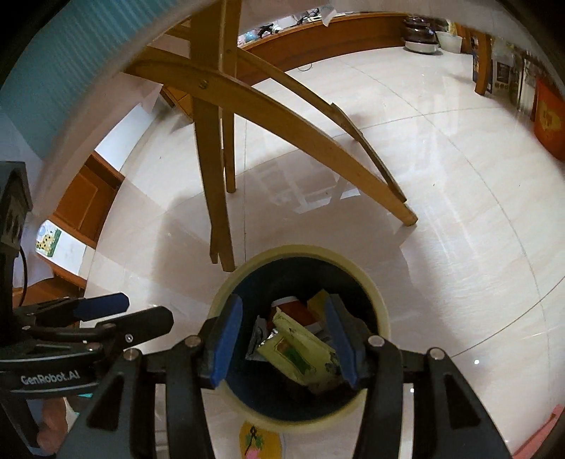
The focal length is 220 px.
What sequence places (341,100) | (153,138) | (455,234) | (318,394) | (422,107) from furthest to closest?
(153,138), (341,100), (422,107), (455,234), (318,394)

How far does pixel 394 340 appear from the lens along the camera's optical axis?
0.36 meters

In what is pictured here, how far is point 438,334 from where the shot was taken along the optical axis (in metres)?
0.33

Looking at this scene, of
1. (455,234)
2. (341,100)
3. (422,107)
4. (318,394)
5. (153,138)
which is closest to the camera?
(318,394)

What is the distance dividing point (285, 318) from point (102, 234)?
71.09 inches

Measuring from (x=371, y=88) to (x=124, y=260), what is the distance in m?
1.55

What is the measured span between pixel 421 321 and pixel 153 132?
311.6cm

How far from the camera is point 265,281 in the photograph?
0.32 metres

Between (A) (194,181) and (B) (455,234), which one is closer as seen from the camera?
(B) (455,234)

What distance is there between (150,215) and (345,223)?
3.268ft

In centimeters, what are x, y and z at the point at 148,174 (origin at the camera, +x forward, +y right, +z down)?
(136.2, -103.5, -53.0)

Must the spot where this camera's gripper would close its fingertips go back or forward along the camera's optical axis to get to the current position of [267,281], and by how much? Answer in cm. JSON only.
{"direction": "forward", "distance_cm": 19.2}

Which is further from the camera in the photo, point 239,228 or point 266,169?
point 266,169

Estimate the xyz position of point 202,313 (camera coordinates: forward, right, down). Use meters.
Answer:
(0.584, -0.238, 0.207)

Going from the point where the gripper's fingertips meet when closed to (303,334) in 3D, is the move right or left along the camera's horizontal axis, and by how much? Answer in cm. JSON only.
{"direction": "right", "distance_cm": 2.8}

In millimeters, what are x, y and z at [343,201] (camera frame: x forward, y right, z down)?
(563, 164, -115)

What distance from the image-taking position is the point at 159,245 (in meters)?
0.83

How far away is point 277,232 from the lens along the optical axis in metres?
0.60

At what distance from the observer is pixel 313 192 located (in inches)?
24.34

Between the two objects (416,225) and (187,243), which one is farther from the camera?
(187,243)

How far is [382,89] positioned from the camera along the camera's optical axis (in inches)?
29.98

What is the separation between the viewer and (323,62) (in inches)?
47.67

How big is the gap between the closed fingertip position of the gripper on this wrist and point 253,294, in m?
0.20

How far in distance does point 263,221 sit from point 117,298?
0.52 m

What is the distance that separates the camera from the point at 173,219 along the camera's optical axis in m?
0.87

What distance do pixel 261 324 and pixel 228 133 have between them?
1.785 feet

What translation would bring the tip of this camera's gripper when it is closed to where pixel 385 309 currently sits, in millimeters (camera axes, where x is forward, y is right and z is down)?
(77, 109, 35)
